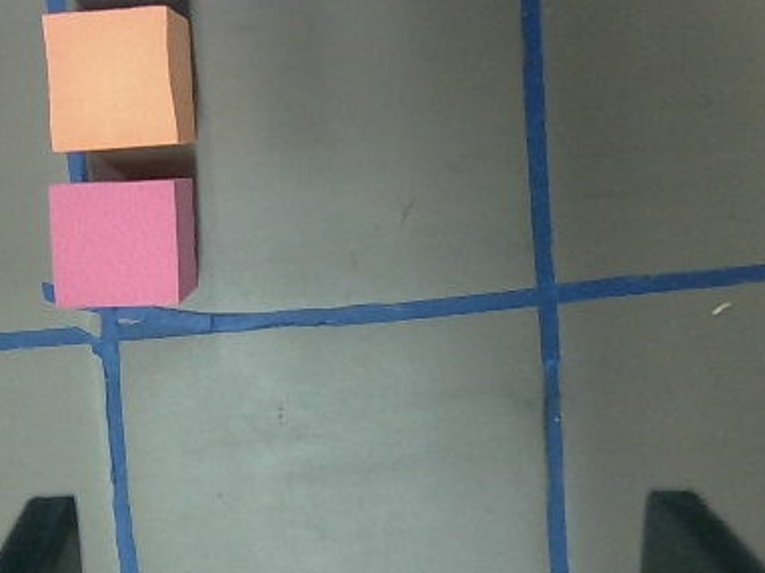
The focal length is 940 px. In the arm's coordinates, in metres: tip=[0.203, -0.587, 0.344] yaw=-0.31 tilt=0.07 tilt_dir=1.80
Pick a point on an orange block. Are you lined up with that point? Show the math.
Orange block: at (121, 77)
Going straight down, the gripper lands at: (354, 257)
Error right in the image ~ -0.107 m
Error up in the image ~ 0.093 m
Image right, in the arm's axes = (cos(yaw), sin(yaw)) = (cos(-0.31), sin(-0.31)) = (0.952, -0.305)
Image up, in the arm's axes = (-sin(yaw), cos(yaw)) = (0.305, 0.952)
Move = error right * image right + error up * image up = -0.107 * (0.952, -0.305) + 0.093 * (0.305, 0.952) = (-0.073, 0.121) m
Target = tip + move = (0.203, -0.587) + (-0.073, 0.121) = (0.130, -0.466) m
Length of the move = sqrt((-0.073)**2 + 0.121**2) = 0.141 m
Lined up (within 0.02 m)? 0.141 >= 0.02, so no
